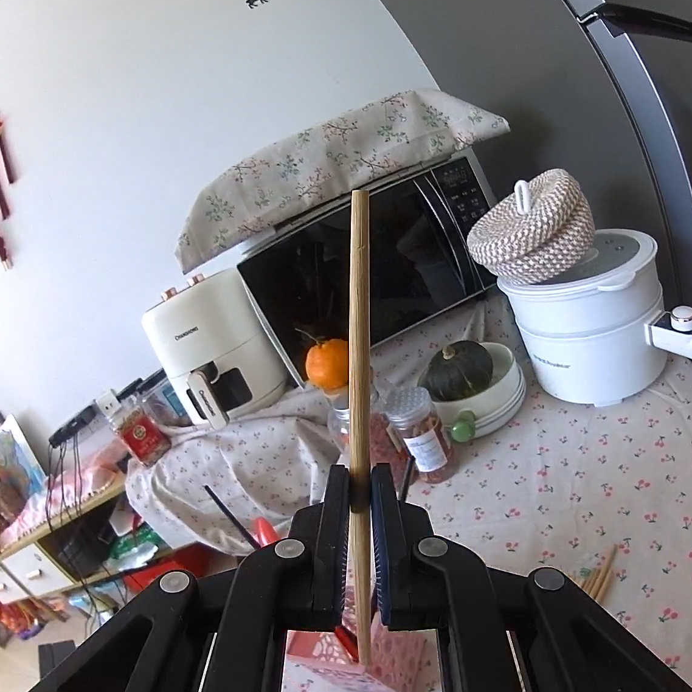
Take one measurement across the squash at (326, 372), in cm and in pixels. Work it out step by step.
Physical size: about 7.3 cm
Endpoints: (326, 340), (326, 391)
Apparent size = 391 - 340 = 51 px
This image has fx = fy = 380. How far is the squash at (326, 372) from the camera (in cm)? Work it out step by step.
Depth = focal length * physical size / apparent size = 380 * 7.3 / 51 = 54.4 cm
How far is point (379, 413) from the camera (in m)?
0.46
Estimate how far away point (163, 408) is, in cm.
79.0
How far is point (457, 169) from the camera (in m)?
0.56
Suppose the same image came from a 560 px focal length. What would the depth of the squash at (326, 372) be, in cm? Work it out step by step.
Depth = focal length * physical size / apparent size = 560 * 7.3 / 51 = 80.2 cm
